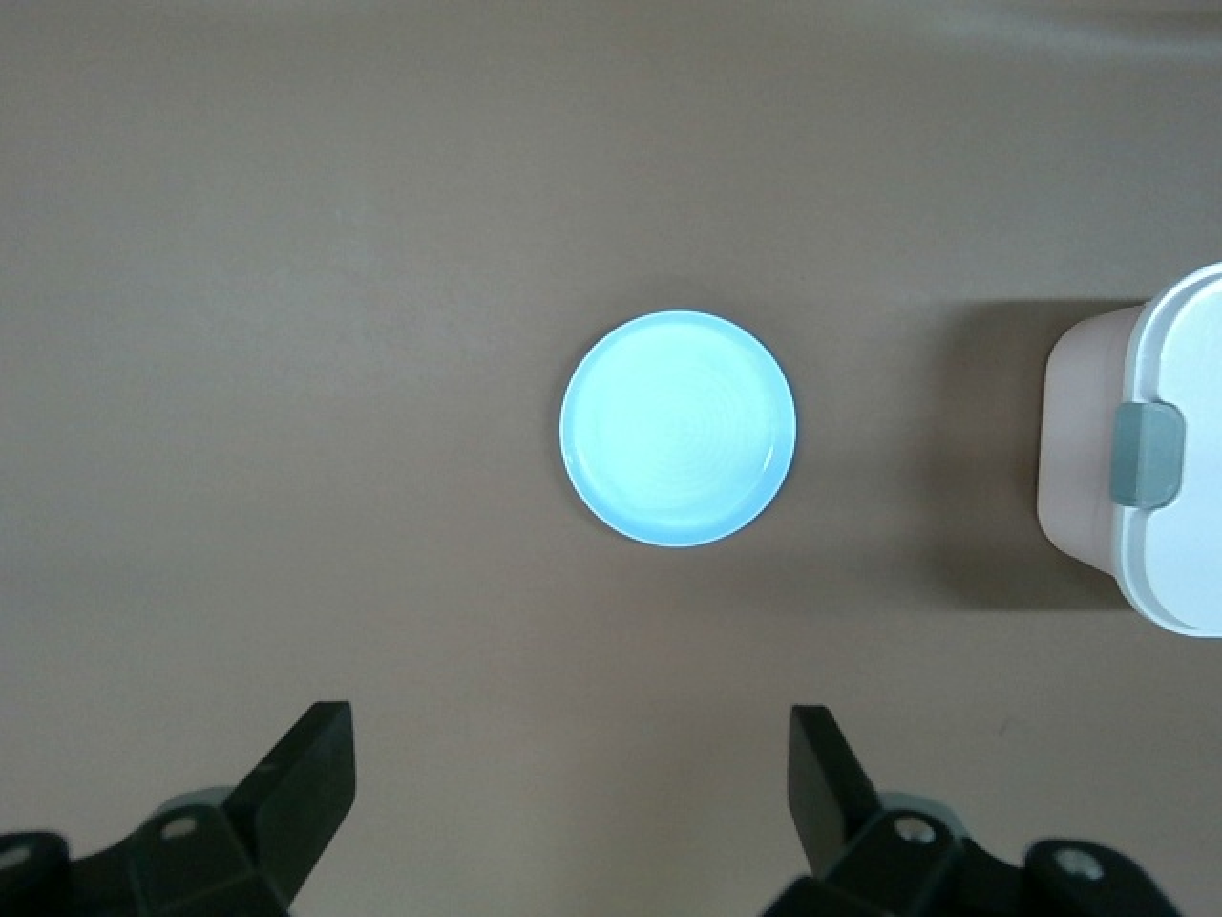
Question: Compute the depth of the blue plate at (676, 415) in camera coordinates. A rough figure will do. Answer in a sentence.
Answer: Seen from the camera, the blue plate at (676, 415) lies at a depth of 59 cm.

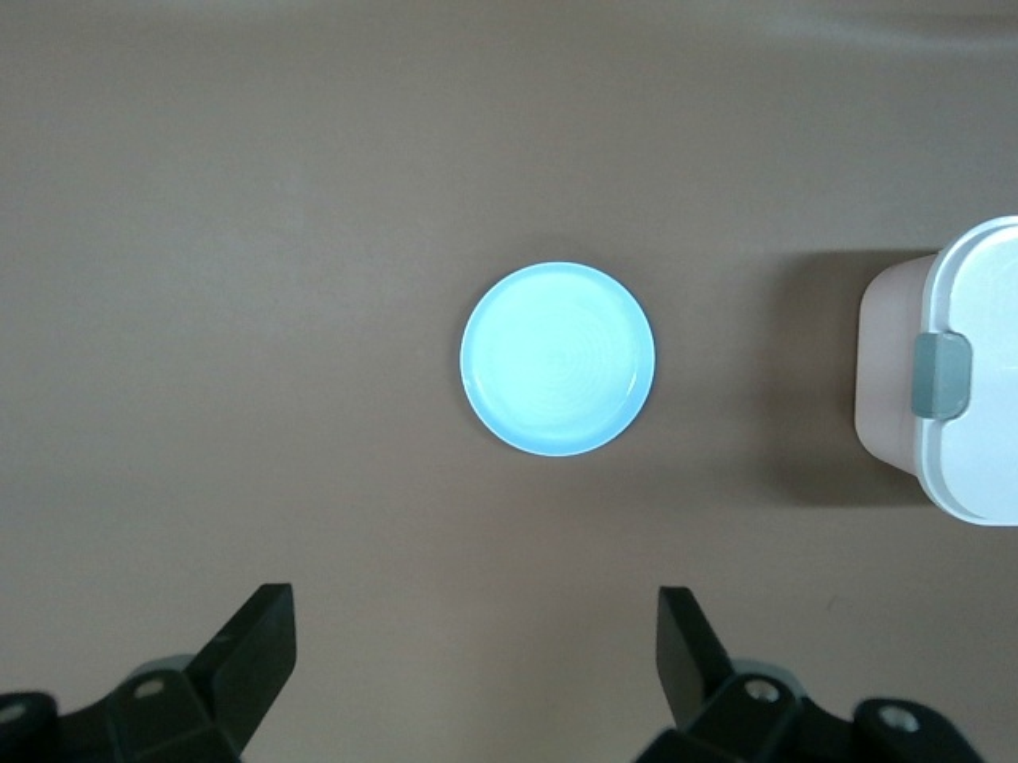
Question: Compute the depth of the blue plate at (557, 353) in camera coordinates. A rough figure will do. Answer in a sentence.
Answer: Seen from the camera, the blue plate at (557, 353) lies at a depth of 60 cm.

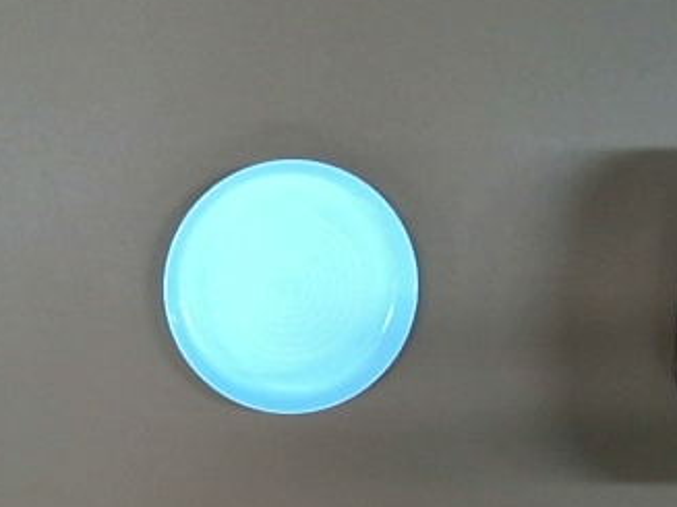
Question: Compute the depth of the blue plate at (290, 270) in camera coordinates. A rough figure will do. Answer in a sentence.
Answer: Seen from the camera, the blue plate at (290, 270) lies at a depth of 60 cm.

